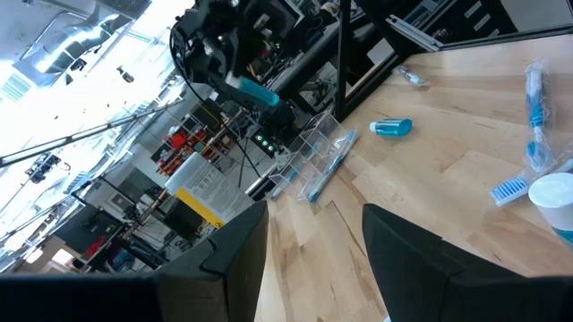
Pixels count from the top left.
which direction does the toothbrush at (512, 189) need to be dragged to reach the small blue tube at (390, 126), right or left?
Left

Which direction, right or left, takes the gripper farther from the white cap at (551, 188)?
Left

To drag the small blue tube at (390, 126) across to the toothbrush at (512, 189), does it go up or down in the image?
Down

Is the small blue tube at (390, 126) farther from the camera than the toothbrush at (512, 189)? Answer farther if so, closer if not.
Farther

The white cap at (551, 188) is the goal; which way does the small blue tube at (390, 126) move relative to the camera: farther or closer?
Closer

